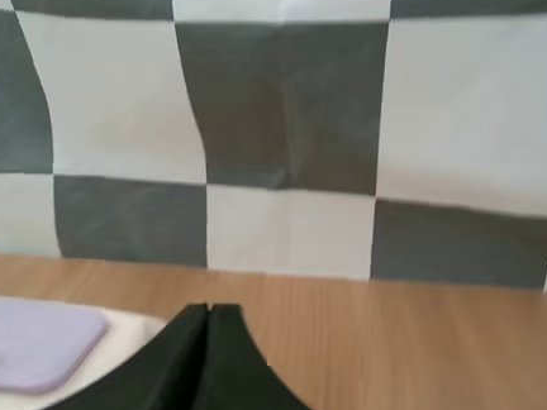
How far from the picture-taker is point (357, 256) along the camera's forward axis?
45.9 cm

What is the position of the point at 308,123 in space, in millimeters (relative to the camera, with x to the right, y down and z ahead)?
(28, -66, 395)

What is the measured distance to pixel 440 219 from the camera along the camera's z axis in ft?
1.40

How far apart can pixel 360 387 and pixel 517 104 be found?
0.24 m

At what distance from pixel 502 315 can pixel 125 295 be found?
323 millimetres

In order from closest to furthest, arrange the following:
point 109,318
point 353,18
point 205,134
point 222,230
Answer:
point 109,318 → point 353,18 → point 205,134 → point 222,230

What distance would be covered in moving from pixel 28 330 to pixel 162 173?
21.8 centimetres

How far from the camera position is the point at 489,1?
0.33 meters

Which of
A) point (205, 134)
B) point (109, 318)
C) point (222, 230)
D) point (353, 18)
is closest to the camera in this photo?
point (109, 318)

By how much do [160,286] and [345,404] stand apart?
0.672 ft

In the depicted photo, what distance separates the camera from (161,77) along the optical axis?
1.306ft

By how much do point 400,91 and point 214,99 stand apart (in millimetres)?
147

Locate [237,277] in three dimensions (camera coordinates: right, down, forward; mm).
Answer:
(-34, 69, 467)

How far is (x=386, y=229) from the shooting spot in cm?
44.3

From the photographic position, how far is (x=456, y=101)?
0.37m

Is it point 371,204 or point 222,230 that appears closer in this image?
point 371,204

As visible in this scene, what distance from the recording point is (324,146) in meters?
0.41

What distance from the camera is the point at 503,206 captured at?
407 millimetres

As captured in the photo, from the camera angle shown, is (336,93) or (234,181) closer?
(336,93)

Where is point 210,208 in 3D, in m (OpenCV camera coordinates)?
(-0.059, 0.003, 0.462)

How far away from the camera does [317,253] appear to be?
0.46 metres

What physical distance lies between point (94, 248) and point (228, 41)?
25.5 centimetres

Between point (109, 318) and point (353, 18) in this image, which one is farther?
point (353, 18)
